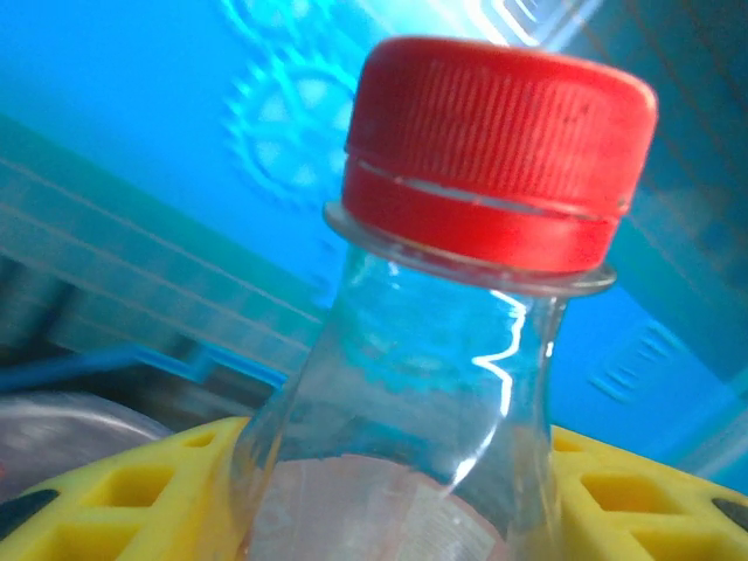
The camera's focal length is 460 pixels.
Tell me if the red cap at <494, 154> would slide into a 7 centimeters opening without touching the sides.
yep
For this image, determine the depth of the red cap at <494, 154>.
around 0.063 meters
